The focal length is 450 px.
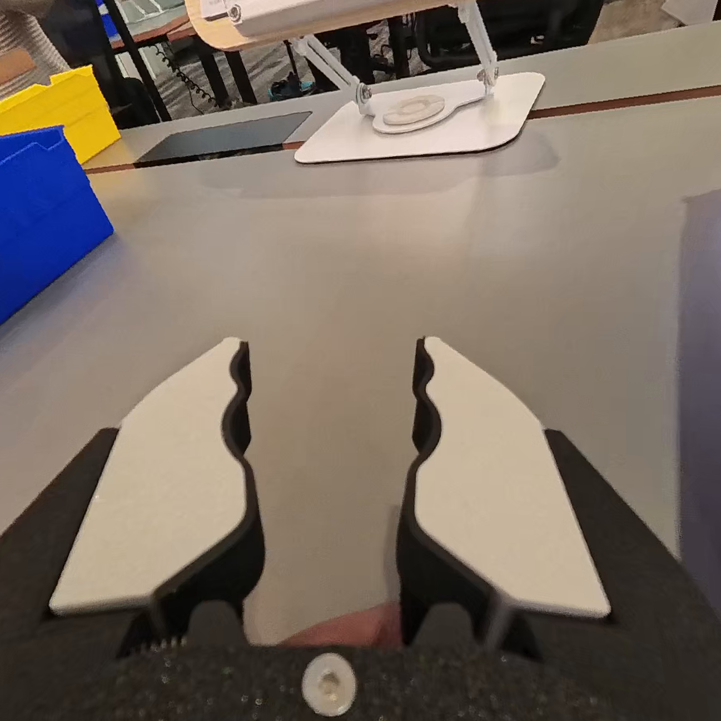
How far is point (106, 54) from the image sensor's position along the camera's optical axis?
133.1 cm

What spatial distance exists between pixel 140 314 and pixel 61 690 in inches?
12.92

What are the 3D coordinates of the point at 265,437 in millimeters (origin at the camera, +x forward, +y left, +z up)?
(226, 50, -40)

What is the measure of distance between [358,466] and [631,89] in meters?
0.412

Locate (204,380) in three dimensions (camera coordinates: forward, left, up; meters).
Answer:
(0.102, 0.037, -0.005)

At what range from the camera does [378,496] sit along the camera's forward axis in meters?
0.189

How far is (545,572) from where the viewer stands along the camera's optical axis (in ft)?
0.215

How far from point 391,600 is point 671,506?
10.5 centimetres

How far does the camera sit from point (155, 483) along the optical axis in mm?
76

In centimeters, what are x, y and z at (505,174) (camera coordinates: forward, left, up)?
(35.4, -10.8, 14.0)

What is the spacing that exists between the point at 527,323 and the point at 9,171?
42.2 cm

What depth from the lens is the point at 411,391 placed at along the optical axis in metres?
0.226

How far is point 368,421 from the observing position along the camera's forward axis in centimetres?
21.9

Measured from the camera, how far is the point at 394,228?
33.8 centimetres

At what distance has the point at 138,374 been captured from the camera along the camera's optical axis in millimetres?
286

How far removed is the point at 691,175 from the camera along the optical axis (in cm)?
29.7

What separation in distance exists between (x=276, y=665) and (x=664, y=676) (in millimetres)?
46
